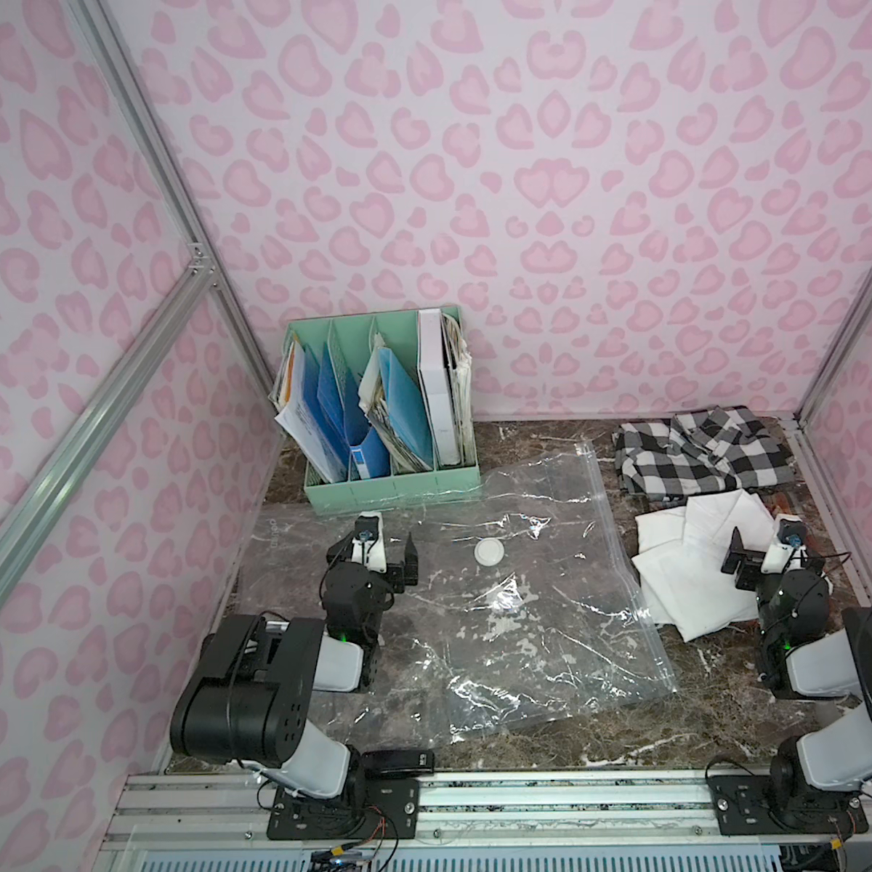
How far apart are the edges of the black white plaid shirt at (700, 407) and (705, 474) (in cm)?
16.8
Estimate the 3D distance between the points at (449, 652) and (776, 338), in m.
0.888
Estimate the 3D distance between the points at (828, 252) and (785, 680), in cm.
74.9
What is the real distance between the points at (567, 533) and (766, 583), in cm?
36.9
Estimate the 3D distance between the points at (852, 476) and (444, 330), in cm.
87.9
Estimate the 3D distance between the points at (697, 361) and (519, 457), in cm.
43.4
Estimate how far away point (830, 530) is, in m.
1.067
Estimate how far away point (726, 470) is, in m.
1.100
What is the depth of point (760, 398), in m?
1.246
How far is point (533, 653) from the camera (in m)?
0.893
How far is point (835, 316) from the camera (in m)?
1.075
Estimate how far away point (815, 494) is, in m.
1.123
